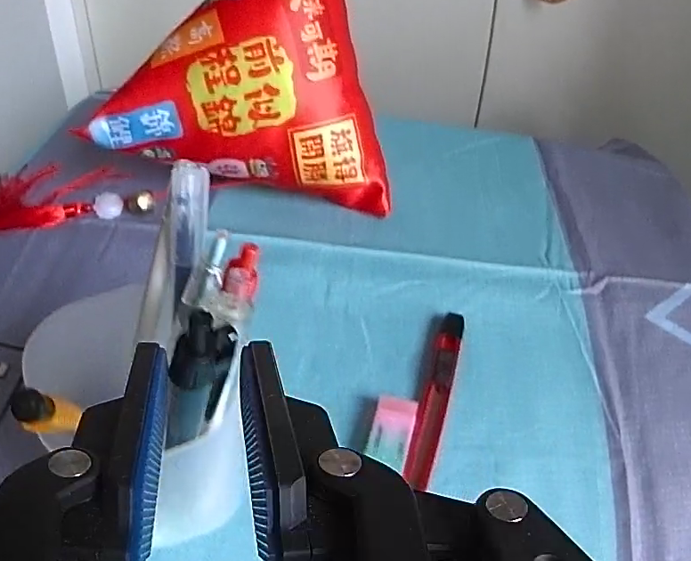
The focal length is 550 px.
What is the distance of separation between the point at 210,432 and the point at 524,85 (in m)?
0.62

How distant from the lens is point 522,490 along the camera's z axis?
0.24 meters

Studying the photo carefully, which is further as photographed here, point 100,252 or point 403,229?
point 403,229

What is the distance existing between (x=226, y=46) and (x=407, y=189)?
16.6 cm

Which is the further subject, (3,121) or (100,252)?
(3,121)

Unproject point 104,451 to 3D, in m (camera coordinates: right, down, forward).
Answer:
(-0.038, 0.029, 0.082)

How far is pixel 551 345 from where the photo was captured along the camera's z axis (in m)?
0.31

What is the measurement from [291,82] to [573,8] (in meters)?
0.44

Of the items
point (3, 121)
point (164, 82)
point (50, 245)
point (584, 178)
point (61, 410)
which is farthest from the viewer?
point (3, 121)

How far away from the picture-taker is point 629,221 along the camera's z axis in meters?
0.39

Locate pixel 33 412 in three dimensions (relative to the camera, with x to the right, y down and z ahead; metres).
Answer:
(-0.088, 0.042, 0.139)

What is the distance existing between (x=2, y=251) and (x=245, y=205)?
16.9 centimetres

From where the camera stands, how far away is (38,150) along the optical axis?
1.279 feet

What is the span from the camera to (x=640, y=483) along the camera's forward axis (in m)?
0.25

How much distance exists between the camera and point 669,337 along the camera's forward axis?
315mm

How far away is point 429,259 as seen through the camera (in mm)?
345

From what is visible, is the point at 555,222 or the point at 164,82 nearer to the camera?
the point at 164,82

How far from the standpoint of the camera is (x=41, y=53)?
1.891 feet

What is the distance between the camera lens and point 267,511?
0.08 m

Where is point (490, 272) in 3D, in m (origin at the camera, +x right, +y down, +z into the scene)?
(0.092, -0.003, 0.340)

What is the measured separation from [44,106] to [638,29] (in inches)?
31.15

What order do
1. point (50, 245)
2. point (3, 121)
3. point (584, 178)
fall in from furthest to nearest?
point (3, 121), point (584, 178), point (50, 245)

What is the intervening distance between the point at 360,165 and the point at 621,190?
9.52 inches
